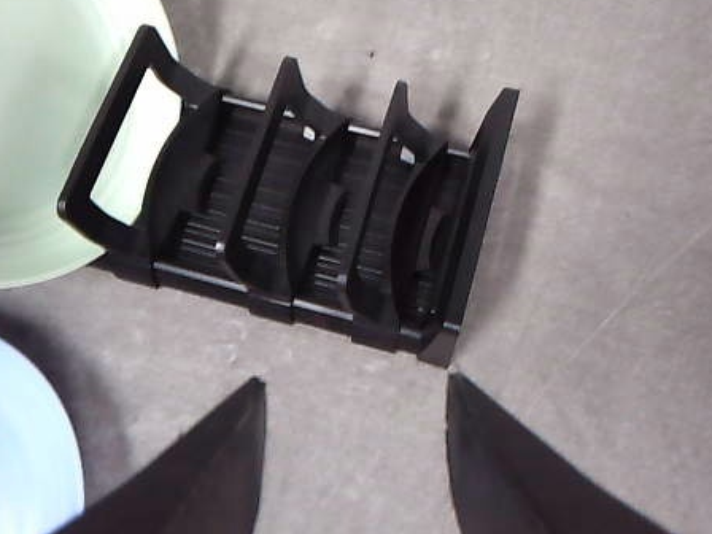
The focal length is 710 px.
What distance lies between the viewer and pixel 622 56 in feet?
1.352

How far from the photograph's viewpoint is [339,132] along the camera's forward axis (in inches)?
14.84

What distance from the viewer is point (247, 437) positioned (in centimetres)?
10.6

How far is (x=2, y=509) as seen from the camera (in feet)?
1.144

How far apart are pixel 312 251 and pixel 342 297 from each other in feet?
0.191

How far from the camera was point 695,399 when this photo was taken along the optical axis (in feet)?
1.154

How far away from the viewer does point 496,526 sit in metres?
0.092

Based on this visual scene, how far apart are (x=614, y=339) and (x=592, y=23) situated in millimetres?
190

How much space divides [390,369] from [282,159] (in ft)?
0.412

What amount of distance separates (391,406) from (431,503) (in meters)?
0.048

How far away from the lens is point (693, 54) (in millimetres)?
410

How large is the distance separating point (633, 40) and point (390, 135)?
0.607 ft

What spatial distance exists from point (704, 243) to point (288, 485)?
24.5 centimetres

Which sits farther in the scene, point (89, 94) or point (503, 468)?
point (89, 94)

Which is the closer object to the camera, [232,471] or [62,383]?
[232,471]

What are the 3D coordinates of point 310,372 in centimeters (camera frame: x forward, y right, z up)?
(36.5, -2.3, -5.3)

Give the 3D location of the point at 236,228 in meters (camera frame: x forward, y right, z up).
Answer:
(0.314, -0.053, 0.017)

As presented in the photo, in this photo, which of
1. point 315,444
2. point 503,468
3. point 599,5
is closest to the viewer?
point 503,468

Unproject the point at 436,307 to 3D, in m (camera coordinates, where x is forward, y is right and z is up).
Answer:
(0.322, 0.036, -0.018)

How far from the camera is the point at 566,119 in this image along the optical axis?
401 millimetres

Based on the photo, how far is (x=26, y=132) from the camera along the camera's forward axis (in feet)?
1.174

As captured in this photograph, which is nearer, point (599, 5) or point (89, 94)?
point (89, 94)

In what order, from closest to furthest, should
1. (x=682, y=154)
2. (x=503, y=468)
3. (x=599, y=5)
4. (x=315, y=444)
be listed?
(x=503, y=468)
(x=315, y=444)
(x=682, y=154)
(x=599, y=5)
